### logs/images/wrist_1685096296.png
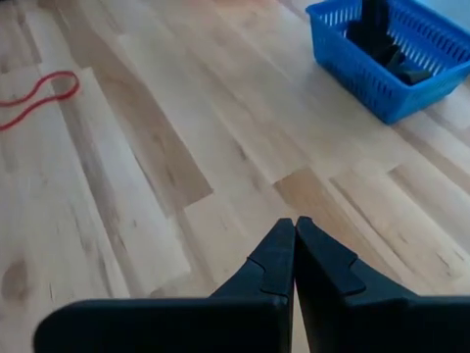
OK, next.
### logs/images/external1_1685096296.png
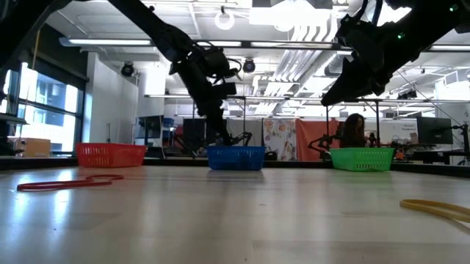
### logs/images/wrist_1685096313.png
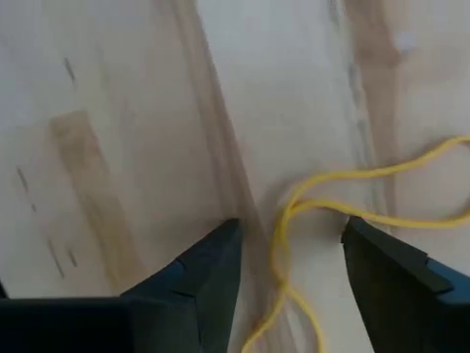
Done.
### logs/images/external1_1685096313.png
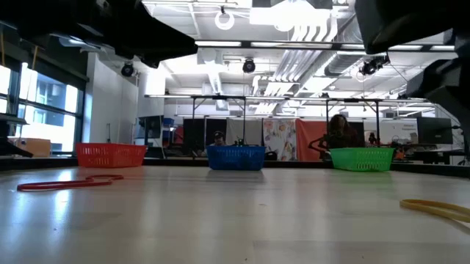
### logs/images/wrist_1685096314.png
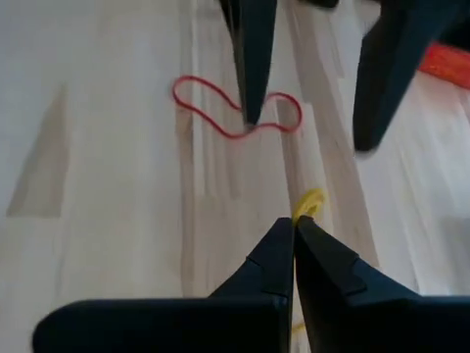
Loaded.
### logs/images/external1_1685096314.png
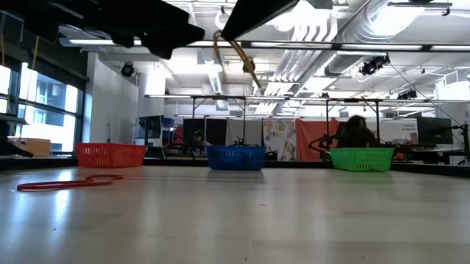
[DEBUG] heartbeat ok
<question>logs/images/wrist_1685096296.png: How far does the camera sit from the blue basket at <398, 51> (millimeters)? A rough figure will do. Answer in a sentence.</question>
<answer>The depth is 291 mm.</answer>
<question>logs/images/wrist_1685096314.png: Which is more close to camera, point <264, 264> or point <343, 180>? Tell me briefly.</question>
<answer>Point <264, 264>, by the look of it.</answer>
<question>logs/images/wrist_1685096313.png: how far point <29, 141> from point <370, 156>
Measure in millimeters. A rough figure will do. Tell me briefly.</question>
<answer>Approximately 111 mm.</answer>
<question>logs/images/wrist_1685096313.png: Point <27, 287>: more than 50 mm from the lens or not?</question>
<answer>yes</answer>
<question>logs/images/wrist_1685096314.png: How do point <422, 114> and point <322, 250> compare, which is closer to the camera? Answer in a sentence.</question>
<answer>Point <322, 250> is closer to the camera.</answer>
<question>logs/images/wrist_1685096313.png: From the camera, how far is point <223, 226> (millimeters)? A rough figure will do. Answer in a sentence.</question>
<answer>I'd say 95 mm.</answer>
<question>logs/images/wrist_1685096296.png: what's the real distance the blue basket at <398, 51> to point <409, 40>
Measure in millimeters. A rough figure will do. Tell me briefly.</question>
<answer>Around 65 mm.</answer>
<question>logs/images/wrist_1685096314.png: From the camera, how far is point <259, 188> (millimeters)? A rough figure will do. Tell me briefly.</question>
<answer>Roughly 289 mm.</answer>
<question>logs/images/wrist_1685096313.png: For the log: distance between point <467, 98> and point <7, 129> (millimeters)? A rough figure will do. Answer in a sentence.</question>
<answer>It comes to 148 mm.</answer>
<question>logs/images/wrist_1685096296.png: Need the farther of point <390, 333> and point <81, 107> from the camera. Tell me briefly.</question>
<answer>Point <81, 107>, I'd say.</answer>
